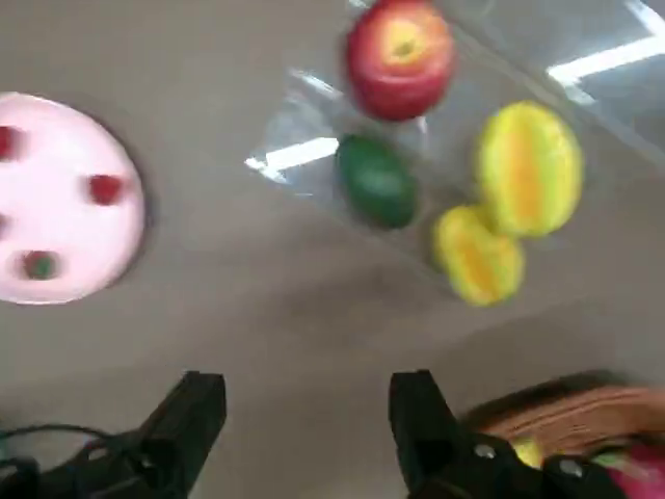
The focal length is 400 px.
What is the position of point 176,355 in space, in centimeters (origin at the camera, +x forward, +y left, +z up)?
(44.4, 17.7, -11.2)

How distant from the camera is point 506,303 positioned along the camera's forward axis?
1.536 ft

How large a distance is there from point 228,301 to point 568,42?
1.509 ft

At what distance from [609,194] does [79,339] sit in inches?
24.14

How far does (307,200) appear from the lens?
1.404 ft

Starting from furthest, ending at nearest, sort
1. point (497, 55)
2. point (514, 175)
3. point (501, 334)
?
1. point (501, 334)
2. point (497, 55)
3. point (514, 175)

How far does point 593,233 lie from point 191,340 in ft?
1.557

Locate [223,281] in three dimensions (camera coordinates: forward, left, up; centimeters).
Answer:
(43.5, 12.1, -3.0)

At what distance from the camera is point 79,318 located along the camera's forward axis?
0.428m

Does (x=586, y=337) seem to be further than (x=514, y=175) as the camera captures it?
Yes

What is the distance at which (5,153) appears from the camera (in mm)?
380

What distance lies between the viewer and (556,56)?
1.397 feet

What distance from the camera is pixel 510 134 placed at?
296 millimetres

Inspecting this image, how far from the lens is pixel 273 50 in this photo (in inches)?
15.73

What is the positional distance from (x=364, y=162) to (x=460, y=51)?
0.597 ft

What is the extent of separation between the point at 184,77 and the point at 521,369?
49.8 centimetres

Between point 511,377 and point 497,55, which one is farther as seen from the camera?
point 511,377

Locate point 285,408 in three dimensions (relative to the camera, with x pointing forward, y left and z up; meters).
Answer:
(0.466, 0.059, -0.179)

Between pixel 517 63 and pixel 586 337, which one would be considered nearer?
pixel 517 63

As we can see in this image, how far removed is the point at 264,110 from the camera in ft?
1.341

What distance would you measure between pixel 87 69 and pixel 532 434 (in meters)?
0.612

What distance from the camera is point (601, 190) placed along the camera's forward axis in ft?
1.494

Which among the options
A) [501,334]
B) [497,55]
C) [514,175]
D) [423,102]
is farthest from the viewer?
[501,334]
